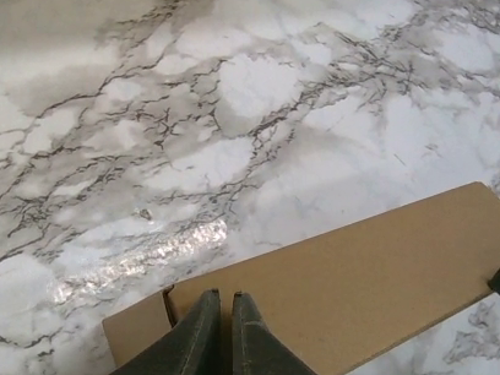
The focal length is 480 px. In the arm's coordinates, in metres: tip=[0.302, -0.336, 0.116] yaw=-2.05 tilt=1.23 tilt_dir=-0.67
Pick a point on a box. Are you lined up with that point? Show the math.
Box: at (378, 276)
Going straight down, the gripper lands at: (140, 339)
Error right in the image: about 0.062 m
Error up in the image: about 0.015 m
Image right, in the arm's axes = (cos(yaw), sin(yaw)) = (cos(-2.05), sin(-2.05)) = (-0.461, -0.887)
Image up, in the arm's axes = (-sin(yaw), cos(yaw)) = (0.887, -0.461)
Move = error right * image right + error up * image up = 0.062 * (-0.461, -0.887) + 0.015 * (0.887, -0.461) = (-0.015, -0.062) m
Goal = tip + move = (0.302, -0.336) + (-0.015, -0.062) = (0.287, -0.398) m
Length of the move = sqrt((-0.015)^2 + (-0.062)^2) = 0.064 m
Lined up (within 0.02 m)? 0.064 >= 0.02, so no
